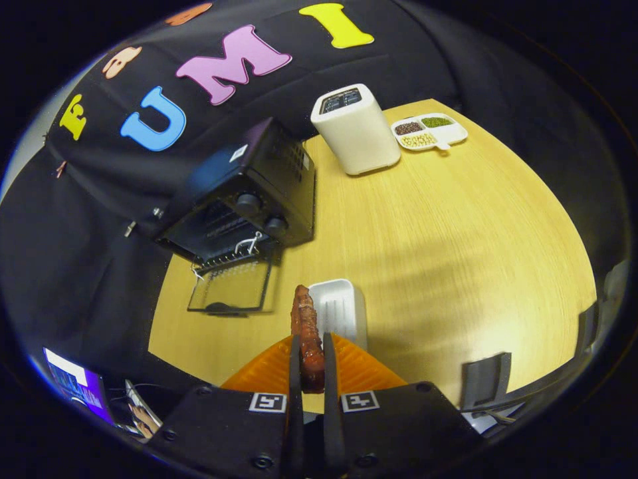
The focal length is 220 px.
Operator: Find the depth of the surface at (x=423, y=295).
Robot: 252 millimetres.
Operator: Depth of the surface at (x=302, y=247) from the viewer?
Robot: 400 millimetres.
Operator: Depth estimate for the bench at (x=462, y=239), please.
Robot: 262 millimetres.
Operator: What's the camera-distance offset of the surface at (x=349, y=247) beyond the surface at (x=342, y=345)?
Robot: 236 millimetres.
Operator: For this image, determine the depth of the surface at (x=254, y=138).
Robot: 320 millimetres.
